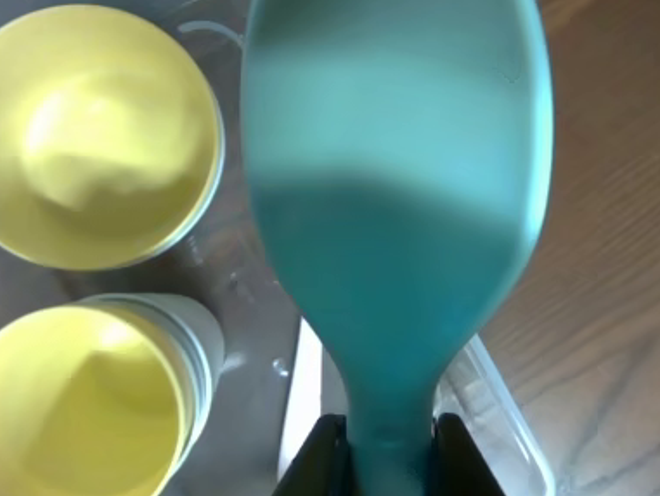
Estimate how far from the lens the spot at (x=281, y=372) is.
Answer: 319 mm.
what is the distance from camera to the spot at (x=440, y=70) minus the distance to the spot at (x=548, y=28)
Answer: -241 mm.
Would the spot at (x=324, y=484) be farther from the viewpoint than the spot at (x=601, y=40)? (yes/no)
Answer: No.
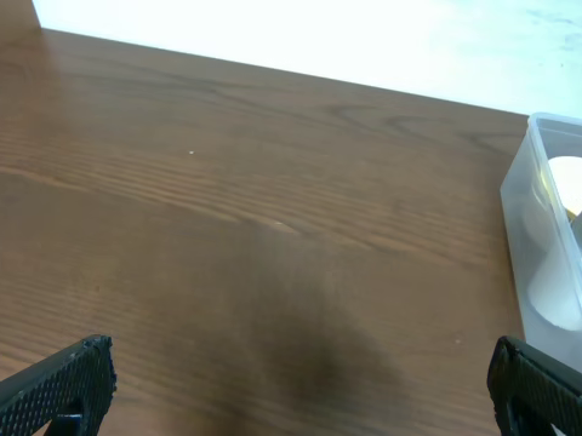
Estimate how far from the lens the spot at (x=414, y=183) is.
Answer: 466 mm.
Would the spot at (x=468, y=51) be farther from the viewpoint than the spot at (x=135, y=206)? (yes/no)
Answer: Yes.
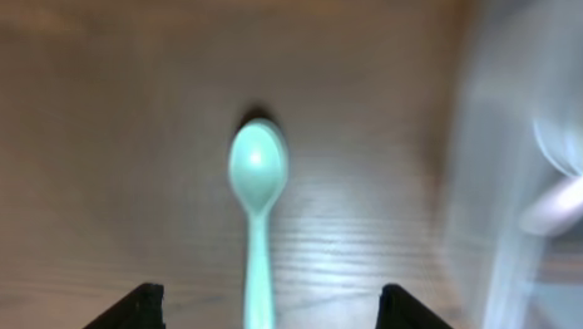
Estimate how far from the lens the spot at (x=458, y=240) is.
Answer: 268 mm.
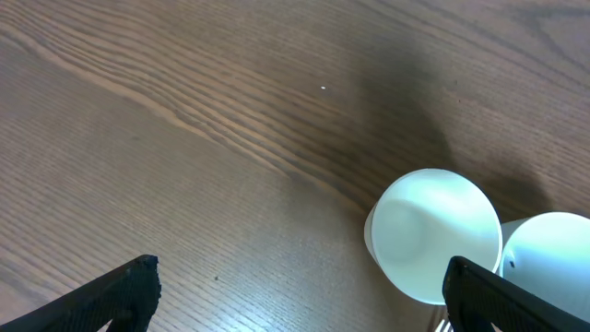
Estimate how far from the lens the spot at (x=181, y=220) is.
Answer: 267 mm.
